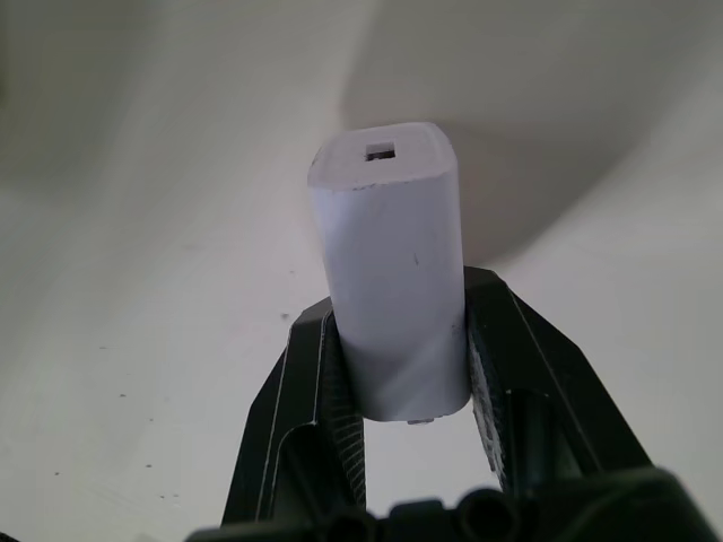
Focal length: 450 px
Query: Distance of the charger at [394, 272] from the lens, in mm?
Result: I'd estimate 69 mm.
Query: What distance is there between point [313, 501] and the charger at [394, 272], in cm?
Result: Close to 3.6 cm.
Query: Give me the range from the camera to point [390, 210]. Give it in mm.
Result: Looks like 66 mm.
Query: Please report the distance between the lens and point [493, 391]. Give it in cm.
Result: Approximately 6.5 cm.
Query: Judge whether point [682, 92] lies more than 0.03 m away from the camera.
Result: yes
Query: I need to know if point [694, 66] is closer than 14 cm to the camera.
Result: yes
